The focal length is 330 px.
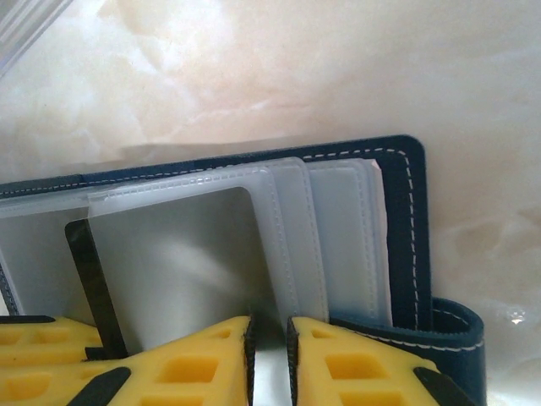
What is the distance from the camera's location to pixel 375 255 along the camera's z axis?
78mm

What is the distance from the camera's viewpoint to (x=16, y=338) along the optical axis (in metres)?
0.101

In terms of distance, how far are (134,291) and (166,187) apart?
0.037 meters

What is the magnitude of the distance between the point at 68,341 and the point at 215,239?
60mm

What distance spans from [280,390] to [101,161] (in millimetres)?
91

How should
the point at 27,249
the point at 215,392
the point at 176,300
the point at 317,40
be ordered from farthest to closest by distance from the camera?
the point at 27,249 → the point at 176,300 → the point at 317,40 → the point at 215,392

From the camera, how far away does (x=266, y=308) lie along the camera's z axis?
92mm

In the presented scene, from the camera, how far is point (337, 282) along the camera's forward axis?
8.3 centimetres

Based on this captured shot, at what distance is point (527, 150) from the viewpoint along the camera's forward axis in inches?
2.69

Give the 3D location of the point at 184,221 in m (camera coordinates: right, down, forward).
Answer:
(-0.024, 0.004, 0.093)

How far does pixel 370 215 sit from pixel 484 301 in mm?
35

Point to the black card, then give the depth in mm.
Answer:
(97, 288), 111 mm

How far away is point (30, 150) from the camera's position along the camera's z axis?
119 millimetres

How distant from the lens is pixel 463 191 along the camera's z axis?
0.074m

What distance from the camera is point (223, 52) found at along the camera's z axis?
85mm

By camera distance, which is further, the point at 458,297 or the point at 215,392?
the point at 458,297

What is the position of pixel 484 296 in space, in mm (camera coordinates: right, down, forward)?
(51, 21, 78)

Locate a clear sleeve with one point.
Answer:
(177,254)

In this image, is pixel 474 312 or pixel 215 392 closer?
pixel 215 392
